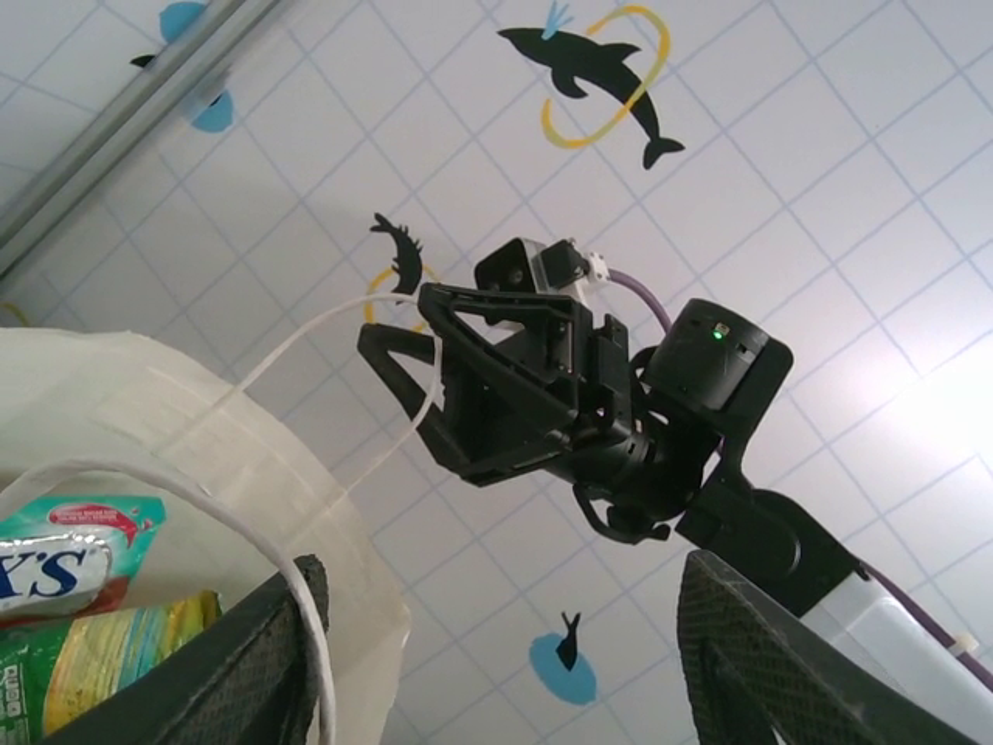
With the gripper as reference, the bag @ (98, 395) sits to the left.
With the gripper as reference, the packet @ (73, 551) sits to the left.
